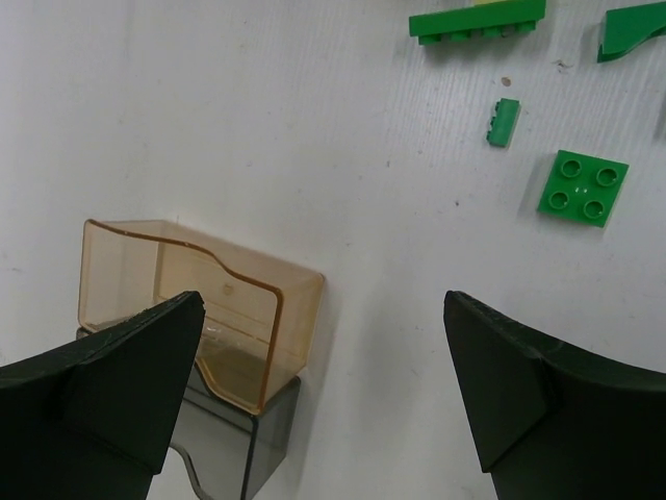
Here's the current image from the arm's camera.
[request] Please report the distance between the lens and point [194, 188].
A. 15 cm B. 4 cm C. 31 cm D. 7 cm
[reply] C.
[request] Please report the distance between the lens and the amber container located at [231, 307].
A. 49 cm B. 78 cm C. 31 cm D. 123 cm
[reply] C.
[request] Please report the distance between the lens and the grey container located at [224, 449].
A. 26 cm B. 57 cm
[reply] A.
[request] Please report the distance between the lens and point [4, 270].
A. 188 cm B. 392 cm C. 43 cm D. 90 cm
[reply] C.
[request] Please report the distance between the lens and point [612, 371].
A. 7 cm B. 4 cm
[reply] A.
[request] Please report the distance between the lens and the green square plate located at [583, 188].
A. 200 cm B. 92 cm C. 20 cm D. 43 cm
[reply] C.
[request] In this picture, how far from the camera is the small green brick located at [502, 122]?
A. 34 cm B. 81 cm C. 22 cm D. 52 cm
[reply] C.
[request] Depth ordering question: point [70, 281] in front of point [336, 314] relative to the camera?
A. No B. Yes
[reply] A.
